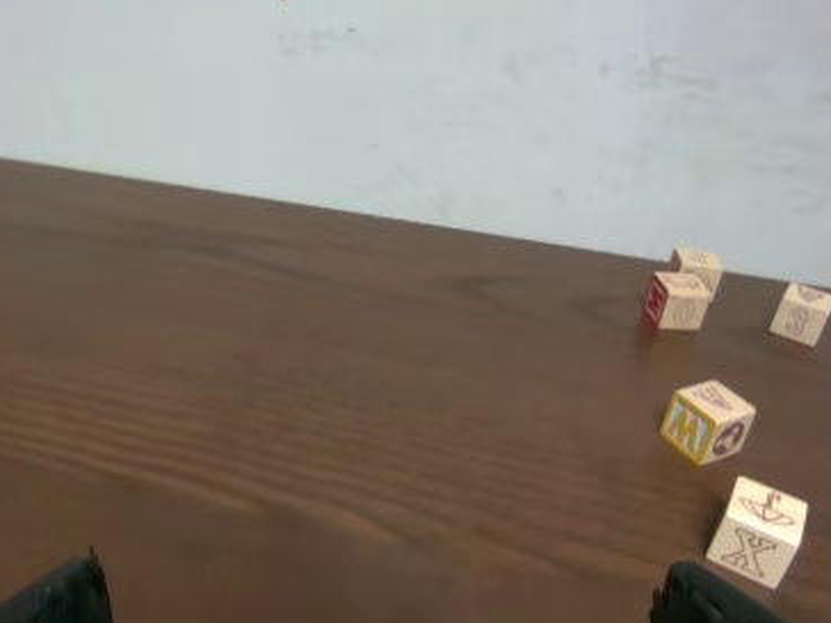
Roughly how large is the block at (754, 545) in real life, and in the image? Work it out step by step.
Physical size ≈ 4.0 cm
Endpoints: (742, 576), (777, 492)
Apparent size = √((777 - 742)² + (576 - 492)²) = 91 px
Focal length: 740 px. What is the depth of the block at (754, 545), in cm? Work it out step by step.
Distance from the camera = focal length × physical size / apparent size = 740 × 4.0 / 91 = 32.5 cm
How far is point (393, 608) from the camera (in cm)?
29.4
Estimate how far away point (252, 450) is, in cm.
36.6
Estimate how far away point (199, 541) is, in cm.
31.4
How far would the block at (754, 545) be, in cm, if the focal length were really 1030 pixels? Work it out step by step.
Distance from the camera = focal length × physical size / apparent size = 1030 × 4.0 / 91 = 45.3 cm
